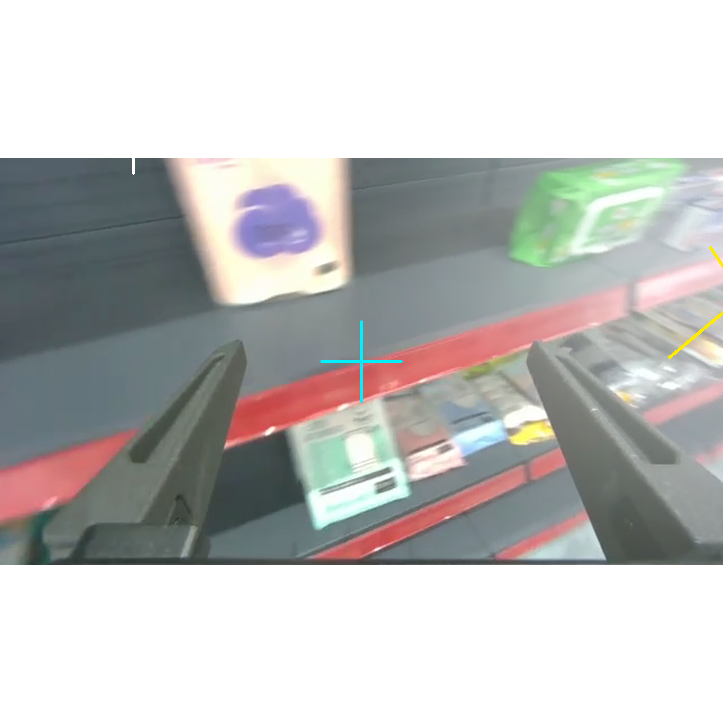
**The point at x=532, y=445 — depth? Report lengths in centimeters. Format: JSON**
{"estimate_cm": 79.2}

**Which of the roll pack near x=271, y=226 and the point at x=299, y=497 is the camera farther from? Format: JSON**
{"estimate": "point at x=299, y=497"}

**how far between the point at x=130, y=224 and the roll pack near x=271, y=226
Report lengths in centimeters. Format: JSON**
{"estimate_cm": 24.4}

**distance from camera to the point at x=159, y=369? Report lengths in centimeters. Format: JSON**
{"estimate_cm": 36.8}

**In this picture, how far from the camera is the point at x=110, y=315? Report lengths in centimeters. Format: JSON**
{"estimate_cm": 44.6}

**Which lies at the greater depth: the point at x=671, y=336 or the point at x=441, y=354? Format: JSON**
{"estimate": "point at x=671, y=336"}

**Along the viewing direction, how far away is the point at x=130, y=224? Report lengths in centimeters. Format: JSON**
{"estimate_cm": 49.6}

